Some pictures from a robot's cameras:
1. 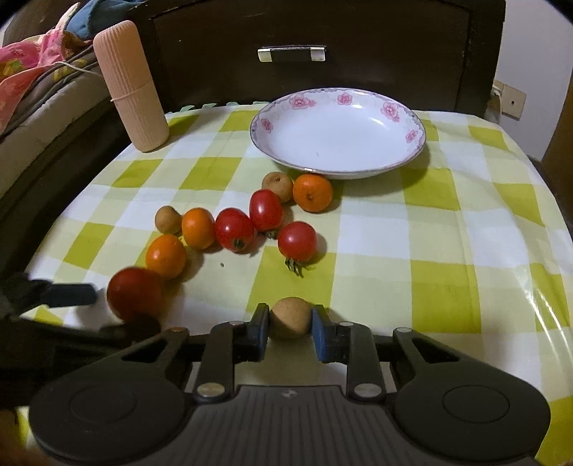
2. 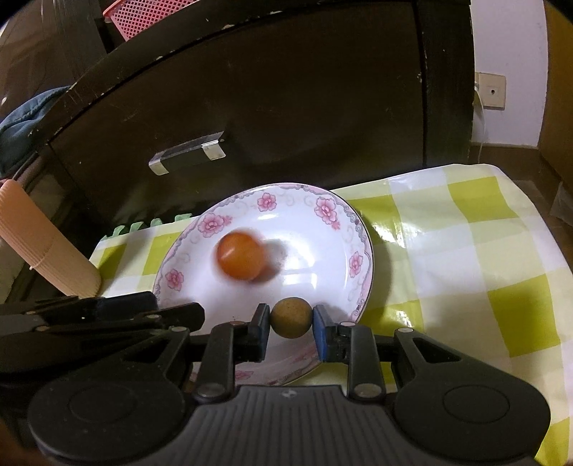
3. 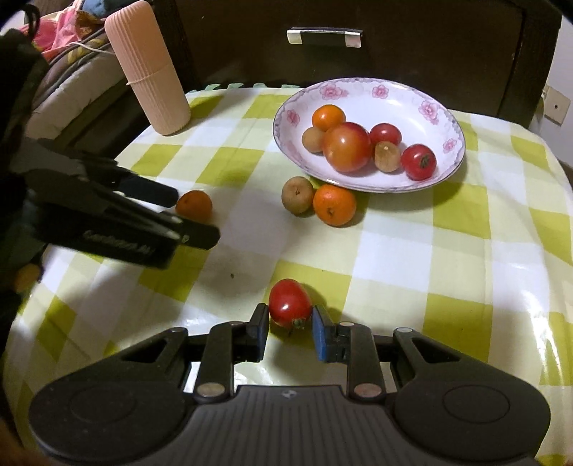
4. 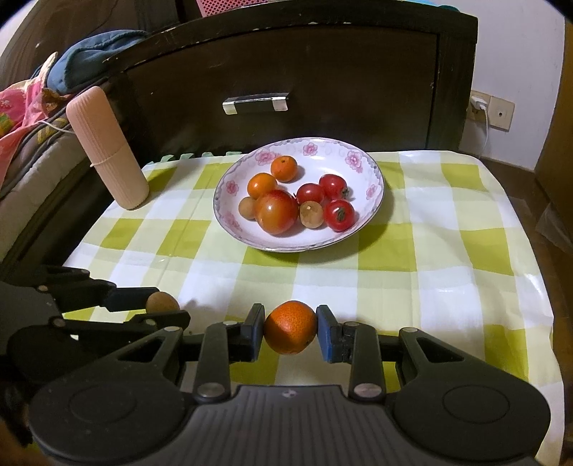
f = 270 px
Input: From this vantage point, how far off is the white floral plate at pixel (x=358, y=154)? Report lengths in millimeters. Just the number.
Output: 298
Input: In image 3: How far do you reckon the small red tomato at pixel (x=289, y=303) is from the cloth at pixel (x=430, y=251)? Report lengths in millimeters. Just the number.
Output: 121
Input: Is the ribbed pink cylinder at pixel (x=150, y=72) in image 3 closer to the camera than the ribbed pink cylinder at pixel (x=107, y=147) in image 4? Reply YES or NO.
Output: YES.
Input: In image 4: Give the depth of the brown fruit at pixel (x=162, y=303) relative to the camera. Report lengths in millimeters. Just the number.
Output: 191
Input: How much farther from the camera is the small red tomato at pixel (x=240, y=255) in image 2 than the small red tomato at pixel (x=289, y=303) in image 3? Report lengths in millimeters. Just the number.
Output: 59
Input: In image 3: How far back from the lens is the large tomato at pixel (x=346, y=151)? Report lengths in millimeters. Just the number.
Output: 202
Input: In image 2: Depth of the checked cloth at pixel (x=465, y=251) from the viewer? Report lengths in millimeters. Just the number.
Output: 178
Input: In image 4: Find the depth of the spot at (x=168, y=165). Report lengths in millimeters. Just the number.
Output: 411
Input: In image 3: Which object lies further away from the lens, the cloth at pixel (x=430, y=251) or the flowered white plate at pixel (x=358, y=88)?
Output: flowered white plate
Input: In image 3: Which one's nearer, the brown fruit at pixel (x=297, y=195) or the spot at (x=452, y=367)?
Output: spot at (x=452, y=367)
